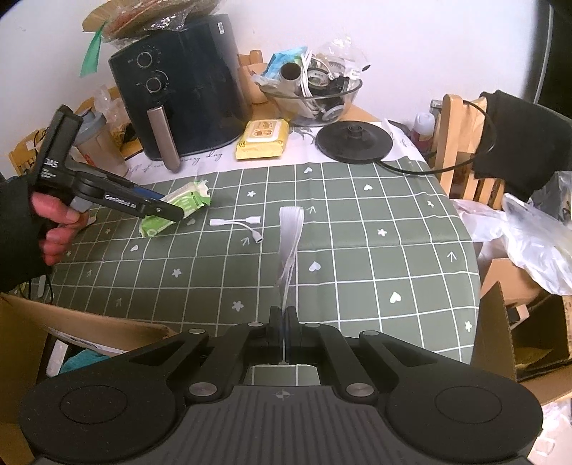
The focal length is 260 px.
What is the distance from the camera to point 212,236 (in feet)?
1.293

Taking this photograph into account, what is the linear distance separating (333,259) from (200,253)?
18.7 centimetres

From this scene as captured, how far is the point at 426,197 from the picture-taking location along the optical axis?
385 mm

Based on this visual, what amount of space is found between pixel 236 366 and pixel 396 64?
34.71 inches

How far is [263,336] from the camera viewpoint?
0.332 ft

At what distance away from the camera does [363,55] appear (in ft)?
1.593

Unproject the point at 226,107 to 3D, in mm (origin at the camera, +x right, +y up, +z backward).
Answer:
(-111, 284, -479)

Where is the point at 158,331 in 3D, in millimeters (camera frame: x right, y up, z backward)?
(-71, -47, -139)

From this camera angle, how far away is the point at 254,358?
94 millimetres

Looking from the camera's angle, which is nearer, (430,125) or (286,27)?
(286,27)

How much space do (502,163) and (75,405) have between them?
616 millimetres

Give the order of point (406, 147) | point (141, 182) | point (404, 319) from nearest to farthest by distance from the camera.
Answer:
point (404, 319) → point (406, 147) → point (141, 182)

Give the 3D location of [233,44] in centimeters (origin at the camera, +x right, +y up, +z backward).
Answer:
(-10.4, 43.7, -44.4)

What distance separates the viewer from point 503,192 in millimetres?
433

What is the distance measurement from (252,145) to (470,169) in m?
0.433

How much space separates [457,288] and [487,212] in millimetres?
200

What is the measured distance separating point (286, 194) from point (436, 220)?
0.241 metres

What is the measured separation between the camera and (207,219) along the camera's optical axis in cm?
41.8

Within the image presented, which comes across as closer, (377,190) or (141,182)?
(377,190)

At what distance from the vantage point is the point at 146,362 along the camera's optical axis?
0.067m

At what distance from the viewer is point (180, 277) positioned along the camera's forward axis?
14.04 inches

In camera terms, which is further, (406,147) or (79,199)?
(406,147)

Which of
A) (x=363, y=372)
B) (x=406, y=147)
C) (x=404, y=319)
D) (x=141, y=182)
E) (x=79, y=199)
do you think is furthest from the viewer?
(x=141, y=182)
